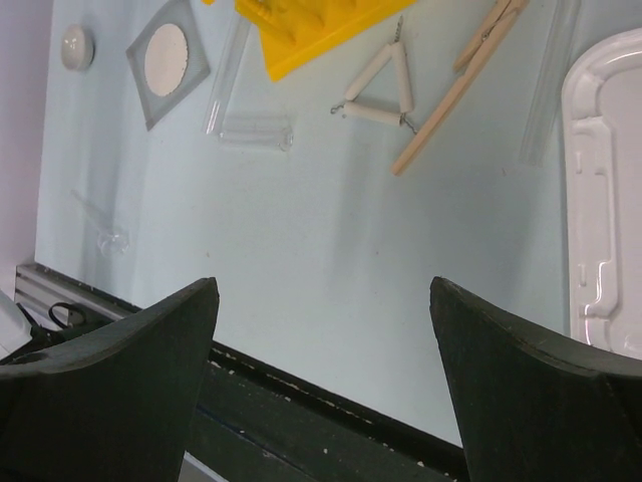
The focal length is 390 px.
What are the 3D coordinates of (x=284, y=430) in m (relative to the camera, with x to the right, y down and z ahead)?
(-0.041, 0.184, 0.385)

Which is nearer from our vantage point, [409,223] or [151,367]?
[151,367]

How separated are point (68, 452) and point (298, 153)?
1.089 ft

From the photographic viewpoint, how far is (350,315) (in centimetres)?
34.7

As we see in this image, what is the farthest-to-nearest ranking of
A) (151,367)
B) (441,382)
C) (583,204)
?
1. (441,382)
2. (583,204)
3. (151,367)

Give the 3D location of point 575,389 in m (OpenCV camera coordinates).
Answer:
(0.040, 0.023, 0.062)

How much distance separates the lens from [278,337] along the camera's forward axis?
0.391 metres

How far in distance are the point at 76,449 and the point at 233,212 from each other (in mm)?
364

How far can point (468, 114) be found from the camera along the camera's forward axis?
0.292m

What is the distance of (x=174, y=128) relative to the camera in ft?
1.545

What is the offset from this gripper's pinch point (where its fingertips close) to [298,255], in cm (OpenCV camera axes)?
(-2.5, -0.5, 22.6)

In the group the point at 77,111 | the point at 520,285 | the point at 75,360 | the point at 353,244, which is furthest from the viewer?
the point at 77,111

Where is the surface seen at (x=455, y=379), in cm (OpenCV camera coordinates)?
(4.0, 4.2, 12.0)

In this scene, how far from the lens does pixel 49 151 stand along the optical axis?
641 millimetres

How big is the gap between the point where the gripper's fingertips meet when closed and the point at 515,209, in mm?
189

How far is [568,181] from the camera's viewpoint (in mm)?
254

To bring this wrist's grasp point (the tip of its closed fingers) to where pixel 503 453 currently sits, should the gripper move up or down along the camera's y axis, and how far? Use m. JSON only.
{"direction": "down", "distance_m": 0.031}

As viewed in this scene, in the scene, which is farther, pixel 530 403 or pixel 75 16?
pixel 75 16

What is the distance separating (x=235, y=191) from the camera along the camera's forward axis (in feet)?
1.373

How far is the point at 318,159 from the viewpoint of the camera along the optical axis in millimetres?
362

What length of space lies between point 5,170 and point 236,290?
1.756 ft

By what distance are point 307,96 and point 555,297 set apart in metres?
0.267

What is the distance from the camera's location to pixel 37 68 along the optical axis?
65.8cm

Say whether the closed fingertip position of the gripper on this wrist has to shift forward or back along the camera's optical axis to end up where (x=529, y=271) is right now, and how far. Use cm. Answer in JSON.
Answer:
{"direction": "forward", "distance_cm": 12.2}

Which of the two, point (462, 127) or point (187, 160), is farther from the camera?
point (187, 160)

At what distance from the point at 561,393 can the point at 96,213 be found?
2.057 feet

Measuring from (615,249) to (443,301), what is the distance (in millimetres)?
178
